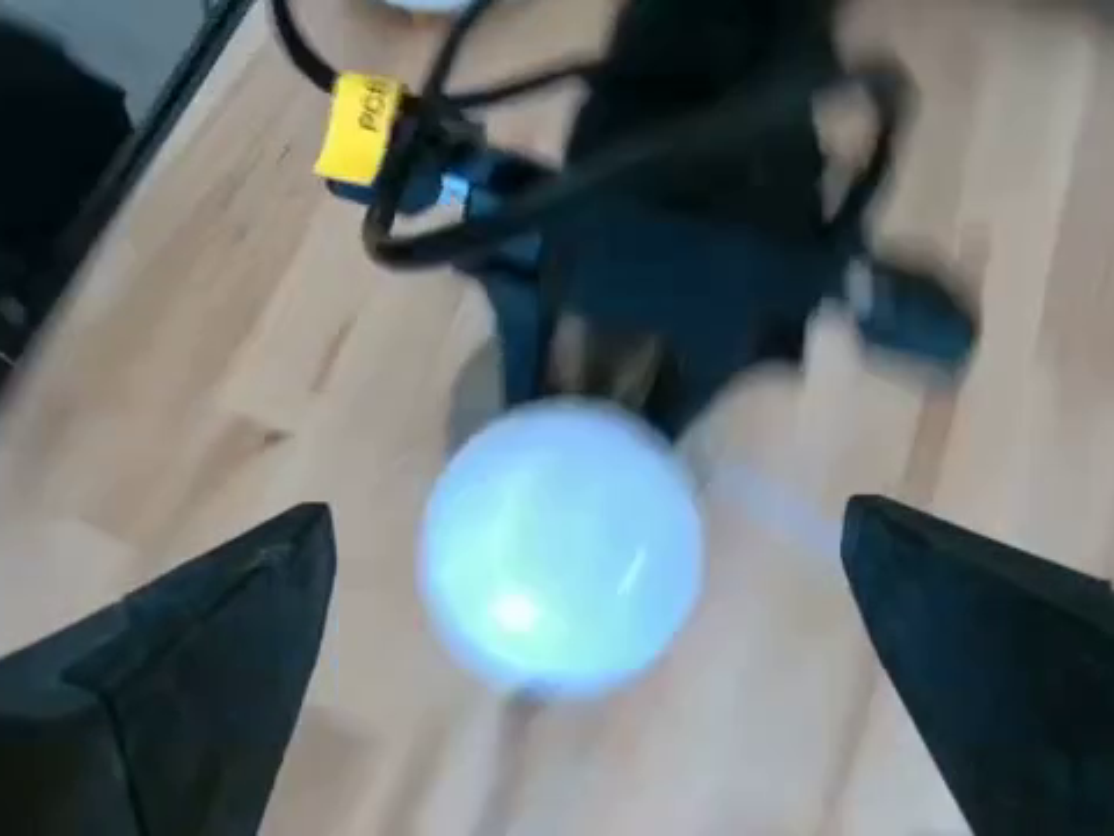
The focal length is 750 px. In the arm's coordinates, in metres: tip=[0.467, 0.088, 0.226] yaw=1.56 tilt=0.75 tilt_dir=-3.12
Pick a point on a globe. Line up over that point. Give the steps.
Globe: at (560, 570)
Going straight down, the gripper lands at: (588, 590)
Gap right in the picture ≈ -0.005 m
Gap up in the picture ≈ 0.004 m
Picture right, in the arm's axes = (cos(yaw), sin(yaw)) = (cos(1.56), sin(1.56)) = (0.011, 1.000)
Picture up, in the arm's axes = (-sin(yaw), cos(yaw)) = (-1.000, 0.011)
Move = gap right × picture right + gap up × picture up = -0.005 × (0.011, 1.000) + 0.004 × (-1.000, 0.011) = (-0.004, -0.005) m
New position = tip + move = (0.467, 0.088) + (-0.004, -0.005) = (0.463, 0.083) m
Length of the move = √((-0.004)² + (-0.005)²) = 0.006 m
Lined up already (within 0.02 m)? 0.006 < 0.02, so yes
